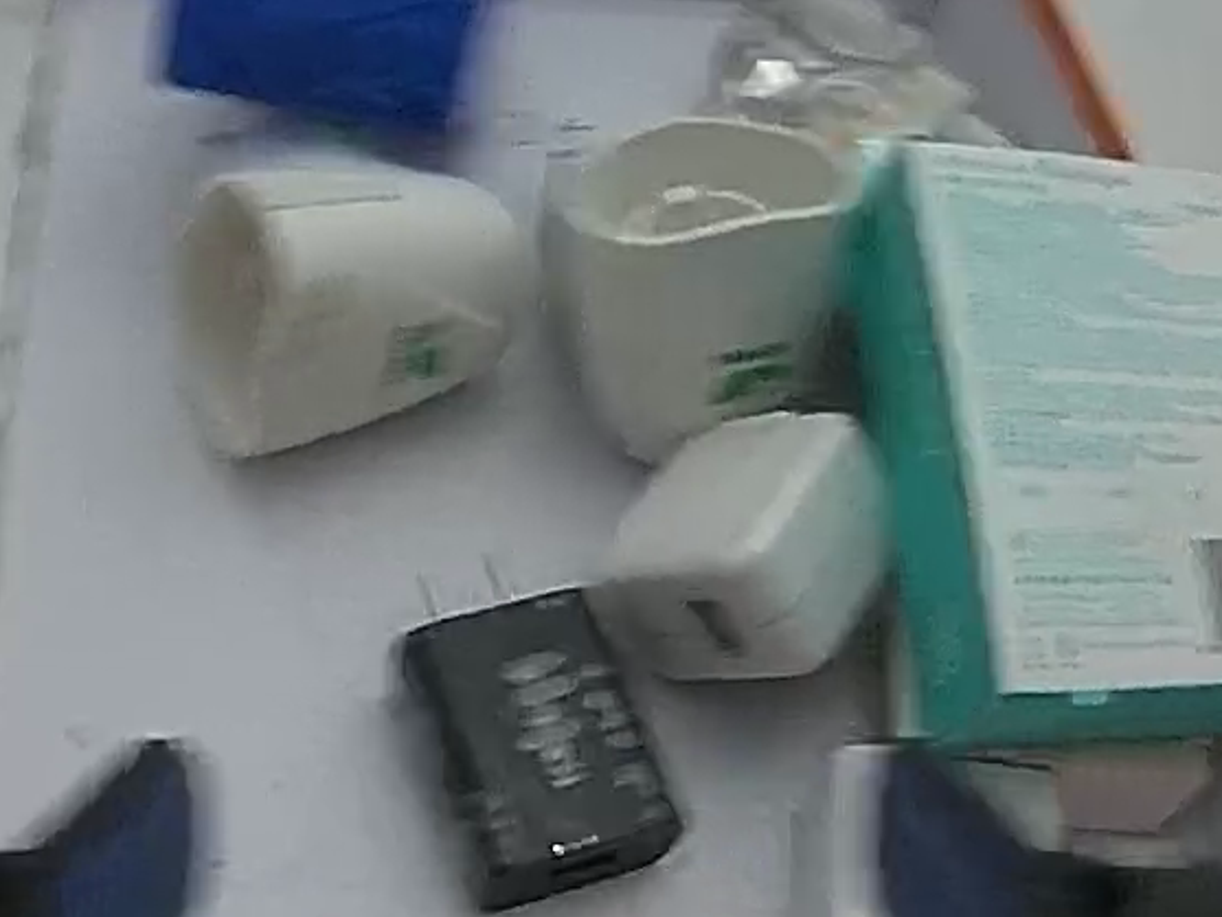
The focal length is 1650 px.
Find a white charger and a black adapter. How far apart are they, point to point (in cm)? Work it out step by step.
White charger: at (749, 549), depth ≈ 25.6 cm
Black adapter: at (540, 757), depth ≈ 25.5 cm
Offset across the image ≈ 4.6 cm
Depth offset = 25.6 − 25.5 = 0.1 cm
Distance = √(offset across the image² + depth offset²) = √(4.6² + 0.1²) = 4.6 cm
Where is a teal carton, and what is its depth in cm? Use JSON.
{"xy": [1082, 442], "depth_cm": 25.3}
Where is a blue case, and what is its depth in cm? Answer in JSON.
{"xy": [325, 25], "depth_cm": 28.9}
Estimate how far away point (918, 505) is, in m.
0.261
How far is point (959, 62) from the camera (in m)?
0.399
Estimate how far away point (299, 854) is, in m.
0.259
